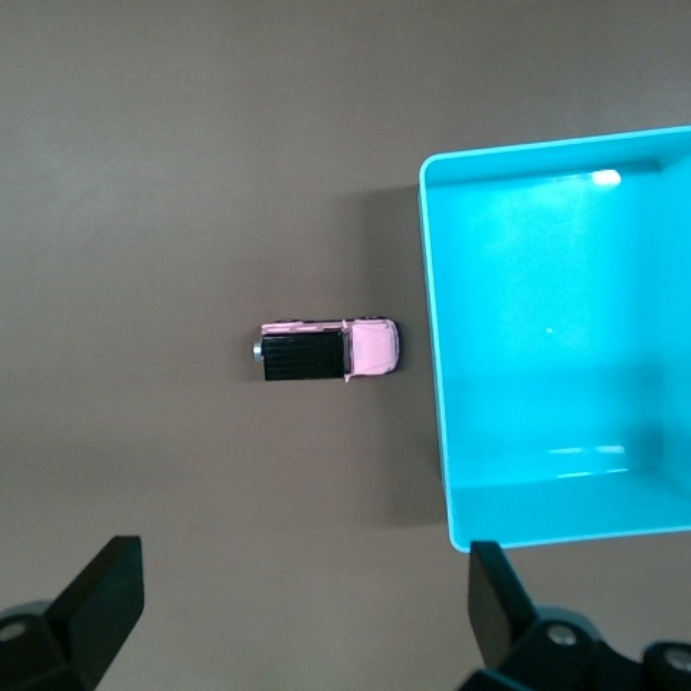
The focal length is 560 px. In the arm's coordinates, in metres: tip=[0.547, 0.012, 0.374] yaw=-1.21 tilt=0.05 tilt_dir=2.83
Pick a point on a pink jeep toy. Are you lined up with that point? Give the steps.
Pink jeep toy: at (294, 349)
Spot straight below the gripper: (342, 357)
Offset right in the picture ≈ -0.043 m
Offset up in the picture ≈ 0.009 m
Picture right, in the arm's axes = (cos(yaw), sin(yaw)) = (cos(-1.21), sin(-1.21)) = (0.353, -0.936)
Picture up, in the arm's axes = (-sin(yaw), cos(yaw)) = (0.936, 0.353)
Move = offset right · picture right + offset up · picture up = -0.043 · (0.353, -0.936) + 0.009 · (0.936, 0.353) = (-0.007, 0.043) m
New position = tip + move = (0.547, 0.012) + (-0.007, 0.043) = (0.540, 0.055) m
Length of the move = √((-0.007)² + 0.043²) = 0.044 m
Lined up (within 0.02 m)? 0.044 ≥ 0.02, so no
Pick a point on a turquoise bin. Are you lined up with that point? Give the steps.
Turquoise bin: at (585, 259)
Spot straight below the gripper: (342, 357)
Offset right in the picture ≈ 0.225 m
Offset up in the picture ≈ 0.084 m
Picture right, in the arm's axes = (cos(yaw), sin(yaw)) = (cos(-1.21), sin(-1.21)) = (0.353, -0.936)
Picture up, in the arm's axes = (-sin(yaw), cos(yaw)) = (0.936, 0.353)
Move = offset right · picture right + offset up · picture up = 0.225 · (0.353, -0.936) + 0.084 · (0.936, 0.353) = (0.158, -0.181) m
New position = tip + move = (0.547, 0.012) + (0.158, -0.181) = (0.705, -0.169) m
Length of the move = √(0.158² + (-0.181)²) = 0.240 m
Lined up (within 0.02 m)? 0.240 ≥ 0.02, so no
